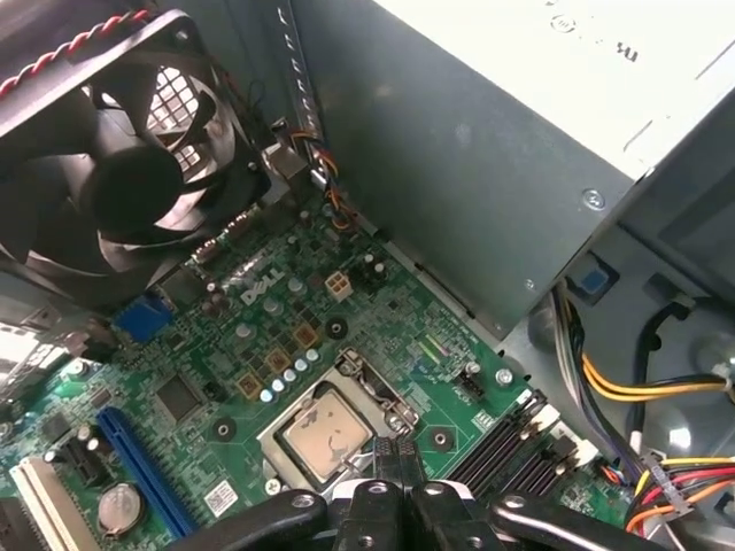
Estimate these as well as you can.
**Question:** Relative to the surface at (680, 37), how far back does the cpu seen at (327, 434) sit? Use a full sentence.
**Answer:** The range offset of the cpu seen at (327, 434) beyond the surface at (680, 37) is 0.105 m.

